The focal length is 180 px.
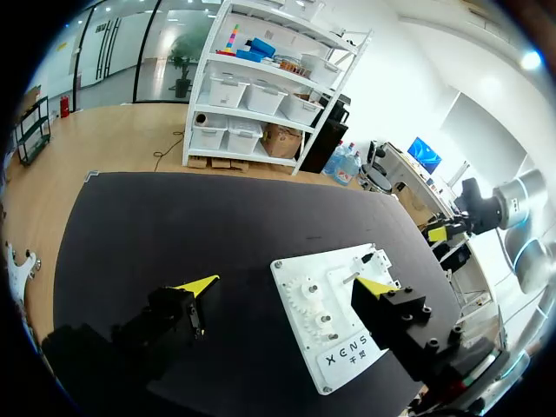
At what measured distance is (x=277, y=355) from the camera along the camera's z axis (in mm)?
200

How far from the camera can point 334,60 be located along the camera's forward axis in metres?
1.326

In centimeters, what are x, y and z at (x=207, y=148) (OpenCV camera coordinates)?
(-63.8, -51.9, 131.7)

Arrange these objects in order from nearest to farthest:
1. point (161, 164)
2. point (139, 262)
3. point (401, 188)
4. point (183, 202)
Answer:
point (139, 262) → point (183, 202) → point (161, 164) → point (401, 188)

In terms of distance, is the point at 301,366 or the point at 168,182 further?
the point at 168,182

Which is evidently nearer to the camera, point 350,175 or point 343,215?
point 343,215

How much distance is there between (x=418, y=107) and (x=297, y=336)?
333.2cm

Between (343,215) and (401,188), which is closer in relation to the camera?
(343,215)

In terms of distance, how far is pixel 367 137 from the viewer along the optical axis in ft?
7.768

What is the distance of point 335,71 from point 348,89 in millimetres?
876

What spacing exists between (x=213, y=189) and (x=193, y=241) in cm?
13.1

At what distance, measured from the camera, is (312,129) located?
1481 millimetres

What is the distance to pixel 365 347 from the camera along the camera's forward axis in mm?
240

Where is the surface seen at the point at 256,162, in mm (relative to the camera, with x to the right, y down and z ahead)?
(-283, -474, 1694)

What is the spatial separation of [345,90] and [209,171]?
5.901 ft

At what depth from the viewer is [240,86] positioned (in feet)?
3.300

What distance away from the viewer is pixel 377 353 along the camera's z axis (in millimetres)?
237

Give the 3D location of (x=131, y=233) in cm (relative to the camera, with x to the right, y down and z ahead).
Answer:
(-25.1, 3.4, 21.7)

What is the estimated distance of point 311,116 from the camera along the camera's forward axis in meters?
1.392

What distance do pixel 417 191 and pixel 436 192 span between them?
0.326m

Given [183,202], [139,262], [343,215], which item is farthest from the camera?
[343,215]

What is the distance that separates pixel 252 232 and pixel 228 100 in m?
1.157

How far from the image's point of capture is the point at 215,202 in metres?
0.339
